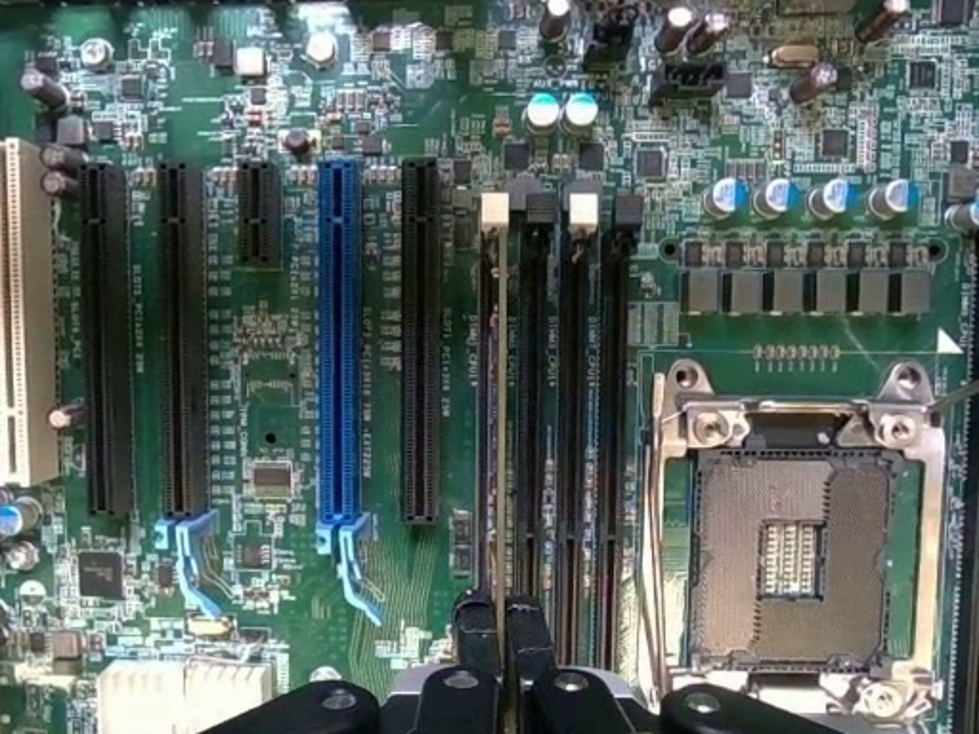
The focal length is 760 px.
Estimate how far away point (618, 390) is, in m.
0.189
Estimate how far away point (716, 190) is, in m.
0.180
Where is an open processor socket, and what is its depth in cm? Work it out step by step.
Position in the image: (796, 541)
Edge pixels: (643, 534), (941, 544)
Size in the image = √((941 - 643)² + (544 - 534)²) = 298 px
Physical size ≈ 7.8 cm
Depth = focal length × physical size / size in the image = 760 × 7.8 / 298 = 19.9 cm
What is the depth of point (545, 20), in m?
0.180
